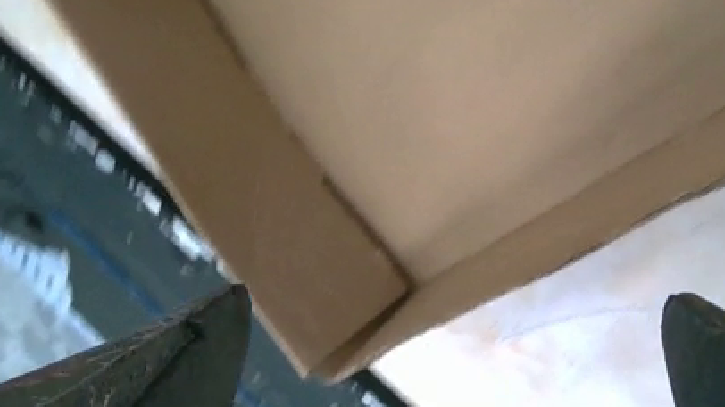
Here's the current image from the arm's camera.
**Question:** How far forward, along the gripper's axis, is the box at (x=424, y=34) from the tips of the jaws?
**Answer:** approx. 13 cm

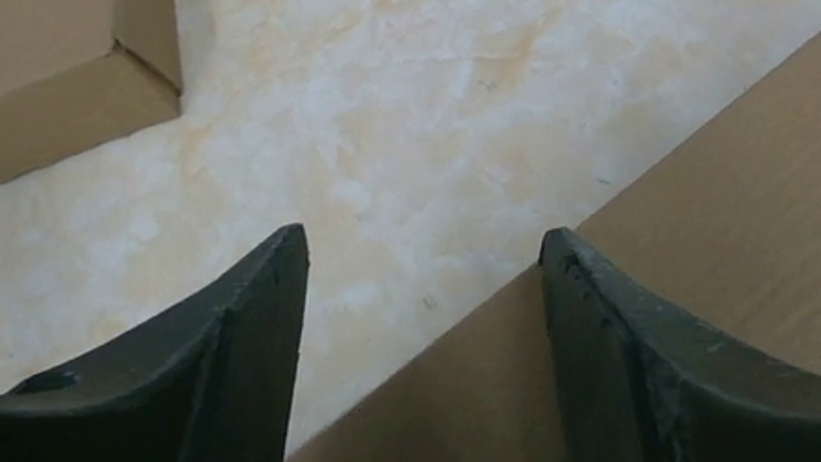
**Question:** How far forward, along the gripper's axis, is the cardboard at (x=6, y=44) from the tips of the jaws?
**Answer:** approx. 24 cm

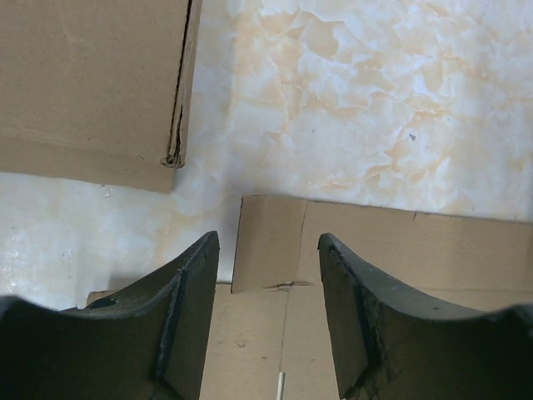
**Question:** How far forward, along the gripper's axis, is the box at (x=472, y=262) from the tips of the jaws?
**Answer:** approx. 5 cm

